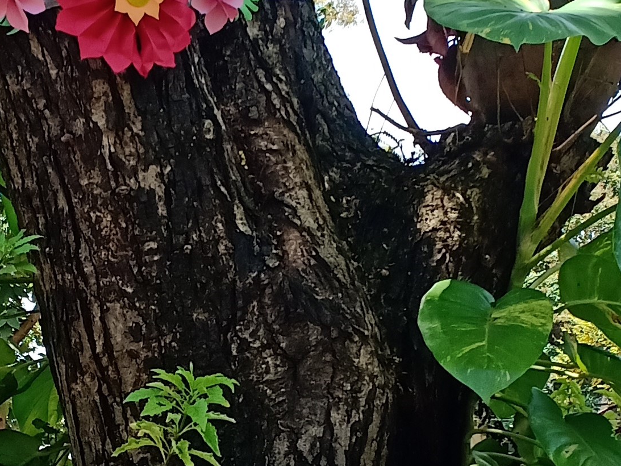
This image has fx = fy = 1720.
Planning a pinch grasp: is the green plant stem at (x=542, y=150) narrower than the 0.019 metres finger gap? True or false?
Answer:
false
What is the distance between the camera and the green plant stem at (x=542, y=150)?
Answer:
3186 millimetres
